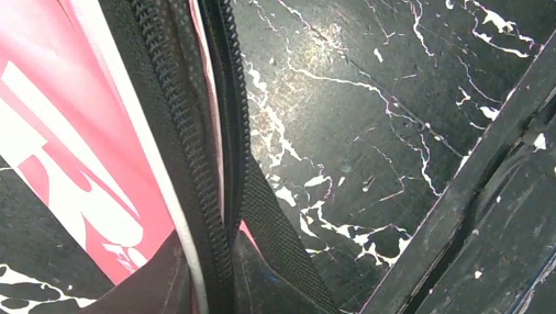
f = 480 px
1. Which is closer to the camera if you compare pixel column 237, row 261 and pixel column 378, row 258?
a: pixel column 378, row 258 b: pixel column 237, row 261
b
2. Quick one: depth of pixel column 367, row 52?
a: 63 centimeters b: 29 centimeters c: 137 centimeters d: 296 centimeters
b
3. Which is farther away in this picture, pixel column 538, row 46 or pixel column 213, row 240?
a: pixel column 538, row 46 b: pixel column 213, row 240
a
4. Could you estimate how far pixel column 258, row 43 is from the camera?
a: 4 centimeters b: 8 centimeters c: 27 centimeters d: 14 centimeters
c
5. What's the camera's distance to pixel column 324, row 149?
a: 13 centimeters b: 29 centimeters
b
